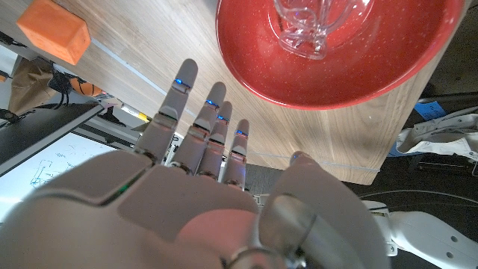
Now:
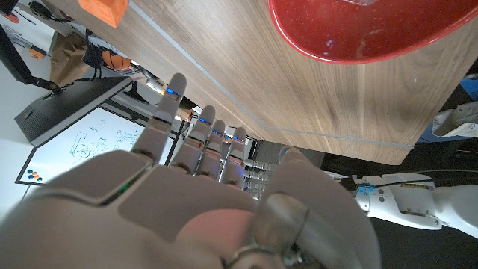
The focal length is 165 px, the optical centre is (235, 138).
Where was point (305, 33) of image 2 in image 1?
[264, 80]
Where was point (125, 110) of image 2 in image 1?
[99, 134]
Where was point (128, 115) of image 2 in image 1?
[102, 139]
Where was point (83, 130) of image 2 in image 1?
[48, 157]
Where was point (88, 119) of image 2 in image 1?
[56, 145]
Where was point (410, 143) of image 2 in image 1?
[376, 167]
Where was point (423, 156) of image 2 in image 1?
[393, 170]
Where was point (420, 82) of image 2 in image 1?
[374, 119]
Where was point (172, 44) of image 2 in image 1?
[140, 77]
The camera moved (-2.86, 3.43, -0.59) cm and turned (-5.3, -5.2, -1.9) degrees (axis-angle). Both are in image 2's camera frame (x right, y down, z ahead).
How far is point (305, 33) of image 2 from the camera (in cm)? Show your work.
Same point in image 1: (264, 80)
Lens distortion: small, but non-square pixels can throw off triangulation
Estimated depth ≈ 20.5 cm
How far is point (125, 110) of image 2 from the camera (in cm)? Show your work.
Same point in image 1: (99, 134)
Lens distortion: small
Corrected for the turn = (99, 134) rotated by (5.3, 5.2, 1.9) degrees = (122, 115)
Disparity in y = 115 − 110 = 5 px, too small to triangulate
Estimated depth ≈ 182.8 cm
